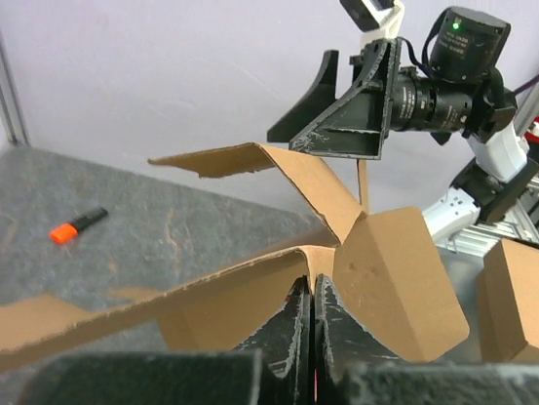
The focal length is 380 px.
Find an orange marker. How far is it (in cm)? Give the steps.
Position in the image: (70, 229)
Opposite edges: (51, 239), (107, 211)
Apparent size = √((107 − 51)² + (239 − 211)²) = 63 px
Actual size ≈ 10.5 cm
Distance = focal length × actual size / apparent size = 380 × 10.5 / 63 = 63.3 cm
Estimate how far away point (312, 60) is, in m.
0.710
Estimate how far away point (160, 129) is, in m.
0.814
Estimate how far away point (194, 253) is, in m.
0.708
